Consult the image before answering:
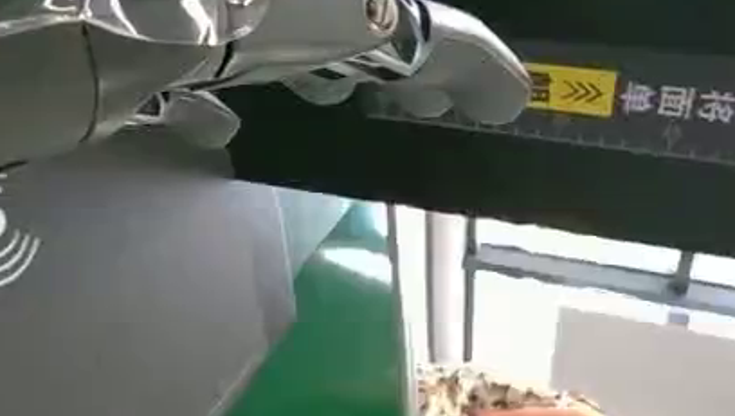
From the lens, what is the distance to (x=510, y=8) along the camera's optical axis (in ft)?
1.136

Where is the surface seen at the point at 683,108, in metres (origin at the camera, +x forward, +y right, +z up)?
(0.328, 0.130, 0.040)

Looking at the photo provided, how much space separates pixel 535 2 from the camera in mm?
340

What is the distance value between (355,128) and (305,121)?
0.103 feet

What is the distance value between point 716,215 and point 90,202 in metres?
0.282

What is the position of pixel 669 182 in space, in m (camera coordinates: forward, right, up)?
(0.344, 0.132, 0.011)

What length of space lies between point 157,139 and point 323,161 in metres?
0.091

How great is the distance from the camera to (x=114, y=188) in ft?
1.230

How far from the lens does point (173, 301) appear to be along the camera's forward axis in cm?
43.7

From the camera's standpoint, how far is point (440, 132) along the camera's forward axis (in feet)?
1.281

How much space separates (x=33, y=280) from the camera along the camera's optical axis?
0.328 metres

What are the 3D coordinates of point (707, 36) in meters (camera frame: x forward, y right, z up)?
(0.312, 0.132, 0.066)

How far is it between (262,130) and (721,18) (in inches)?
9.51

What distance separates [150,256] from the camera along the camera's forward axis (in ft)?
1.342

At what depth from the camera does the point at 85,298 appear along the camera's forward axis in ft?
1.190

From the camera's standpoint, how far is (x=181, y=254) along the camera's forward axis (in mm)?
437
